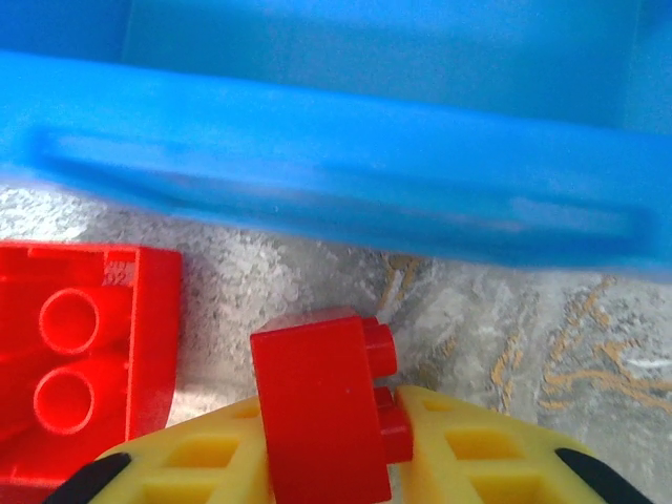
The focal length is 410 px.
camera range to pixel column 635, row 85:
9.5 cm
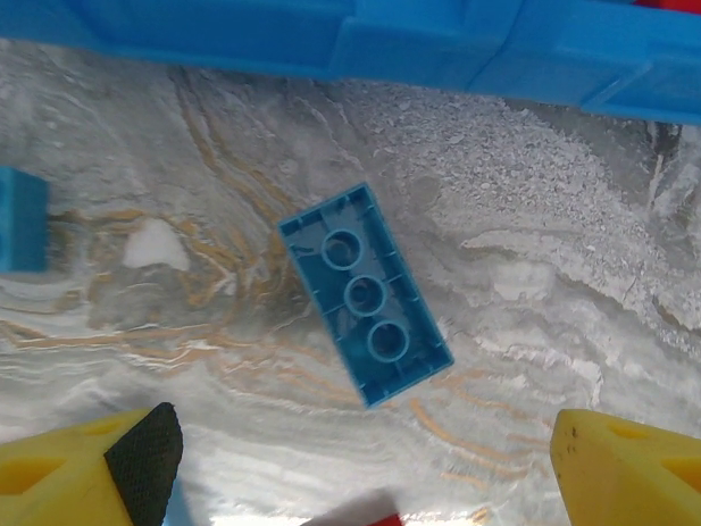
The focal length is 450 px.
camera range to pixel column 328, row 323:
14.0 cm
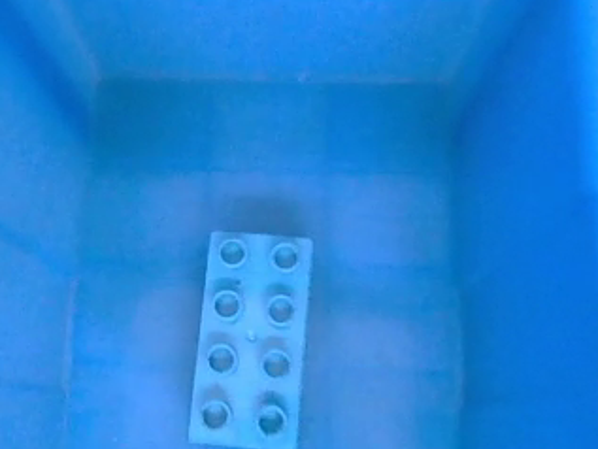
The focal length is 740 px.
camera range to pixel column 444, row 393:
23.6 cm
